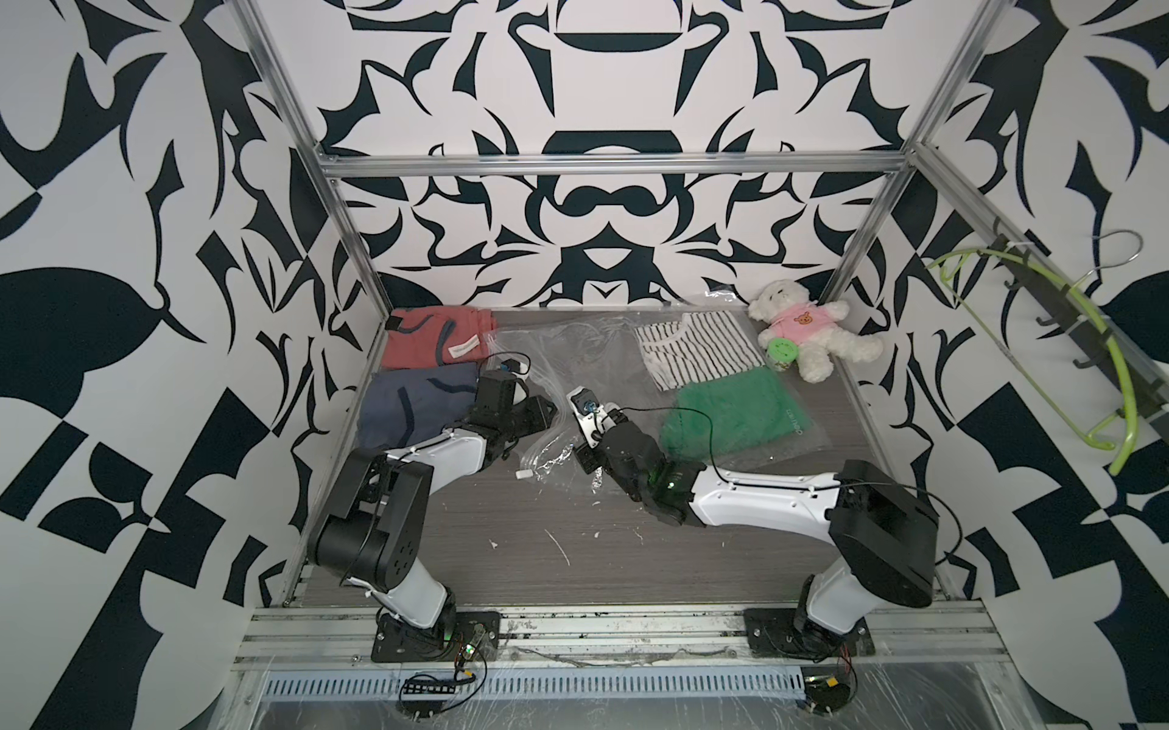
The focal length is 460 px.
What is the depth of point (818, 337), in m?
1.077
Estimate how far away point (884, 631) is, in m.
0.769
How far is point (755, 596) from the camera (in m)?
0.800
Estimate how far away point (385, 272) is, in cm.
116.6
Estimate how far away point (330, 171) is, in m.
0.932
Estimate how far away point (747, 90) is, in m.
0.850
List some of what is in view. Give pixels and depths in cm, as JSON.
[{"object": "red tank top", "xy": [424, 337], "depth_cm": 113.0}, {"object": "green folded garment", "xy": [754, 410], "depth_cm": 100.7}, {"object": "green clothes hanger", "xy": [1094, 435], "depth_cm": 56.6}, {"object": "aluminium frame crossbar", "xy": [884, 160], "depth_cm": 93.6}, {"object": "white teddy bear pink shirt", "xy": [791, 313], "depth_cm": 111.7}, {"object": "black white striped shirt", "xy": [695, 347], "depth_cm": 112.8}]
